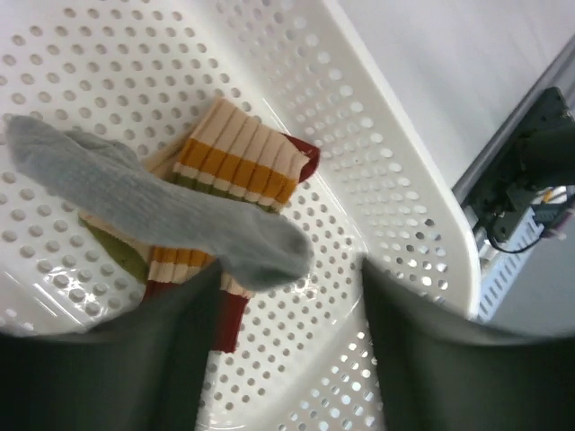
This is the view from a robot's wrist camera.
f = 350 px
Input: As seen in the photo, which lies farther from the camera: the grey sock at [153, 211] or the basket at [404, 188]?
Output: My answer is the basket.
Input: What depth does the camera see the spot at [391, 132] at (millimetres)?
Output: It's roughly 213 millimetres from the lens.
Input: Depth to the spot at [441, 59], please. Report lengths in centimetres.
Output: 34.3 centimetres, roughly.
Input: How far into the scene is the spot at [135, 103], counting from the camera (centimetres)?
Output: Looks like 21.6 centimetres.
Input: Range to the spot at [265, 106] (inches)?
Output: Roughly 10.0 inches.
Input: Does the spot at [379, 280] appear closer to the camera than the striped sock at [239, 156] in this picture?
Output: Yes
